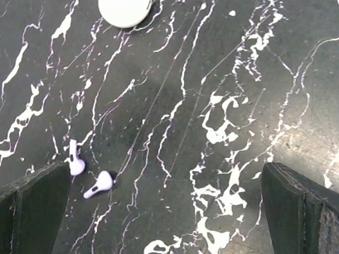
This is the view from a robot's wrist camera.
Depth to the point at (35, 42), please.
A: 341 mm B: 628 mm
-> A
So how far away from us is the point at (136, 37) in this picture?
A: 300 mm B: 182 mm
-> A
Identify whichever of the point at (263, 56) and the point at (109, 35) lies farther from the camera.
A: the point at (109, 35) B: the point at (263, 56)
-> A
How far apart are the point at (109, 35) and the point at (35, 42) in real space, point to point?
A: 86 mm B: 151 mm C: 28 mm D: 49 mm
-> A
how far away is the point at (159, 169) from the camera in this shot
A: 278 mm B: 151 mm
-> A
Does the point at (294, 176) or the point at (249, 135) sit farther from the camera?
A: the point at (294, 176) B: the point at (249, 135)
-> B
